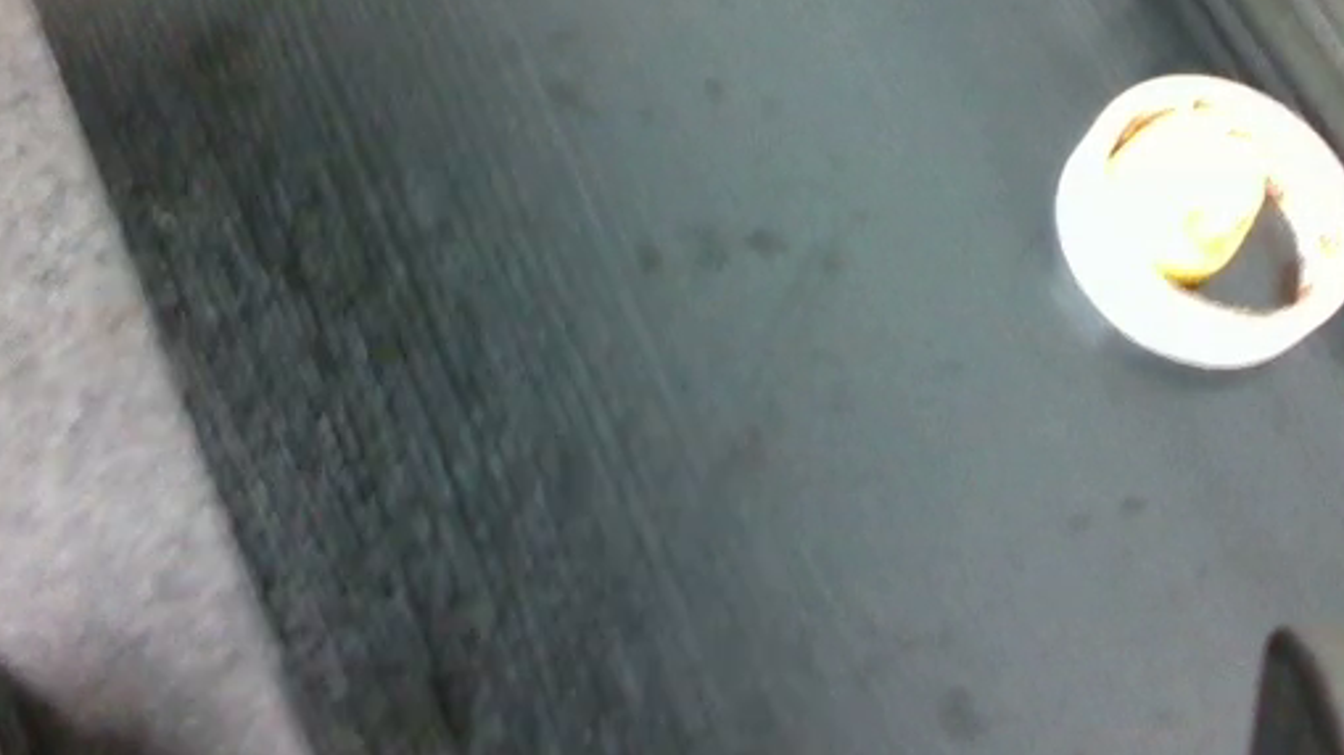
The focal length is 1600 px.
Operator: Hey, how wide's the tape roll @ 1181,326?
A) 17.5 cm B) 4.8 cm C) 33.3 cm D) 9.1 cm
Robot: D
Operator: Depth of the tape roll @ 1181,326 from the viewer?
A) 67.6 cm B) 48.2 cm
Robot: B
